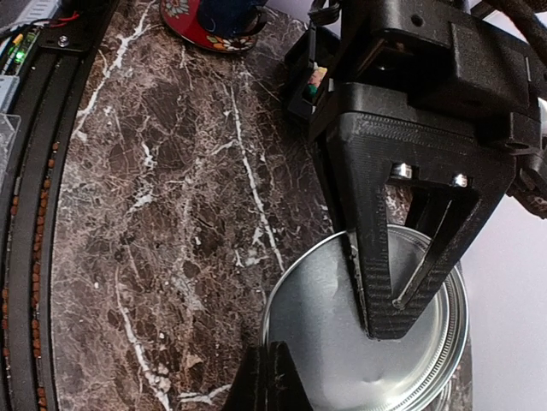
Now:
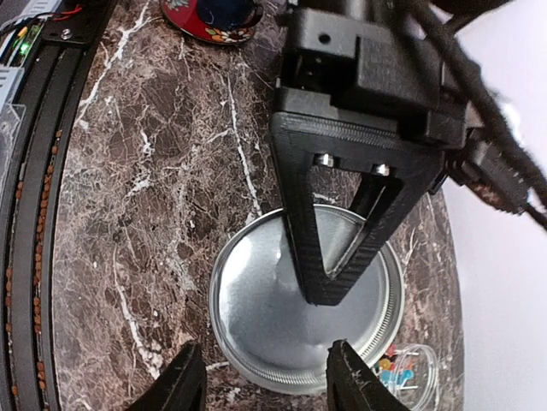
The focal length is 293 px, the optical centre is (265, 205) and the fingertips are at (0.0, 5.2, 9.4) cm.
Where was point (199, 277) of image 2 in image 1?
[207, 297]
